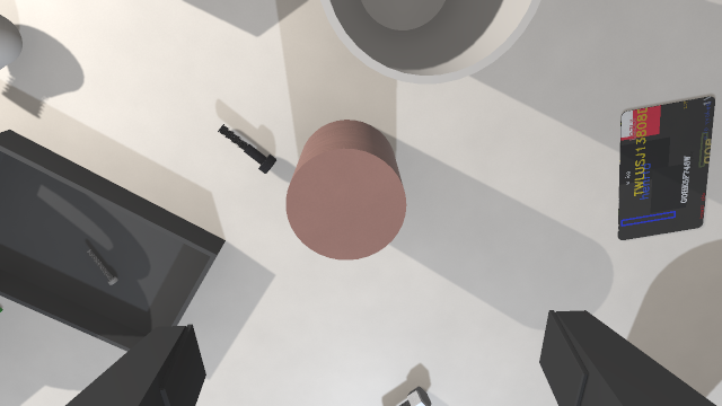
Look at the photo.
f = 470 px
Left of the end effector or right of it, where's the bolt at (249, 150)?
Left.

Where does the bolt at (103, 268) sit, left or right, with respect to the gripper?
Left.

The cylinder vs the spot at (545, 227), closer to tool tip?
The cylinder.

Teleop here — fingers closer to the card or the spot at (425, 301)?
The spot at (425, 301).

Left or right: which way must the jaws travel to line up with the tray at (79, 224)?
Left.

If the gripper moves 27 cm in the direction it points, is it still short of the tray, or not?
No.

